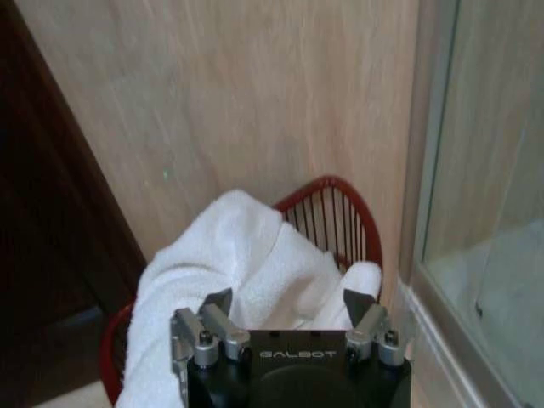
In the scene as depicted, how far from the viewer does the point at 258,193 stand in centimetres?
50.7
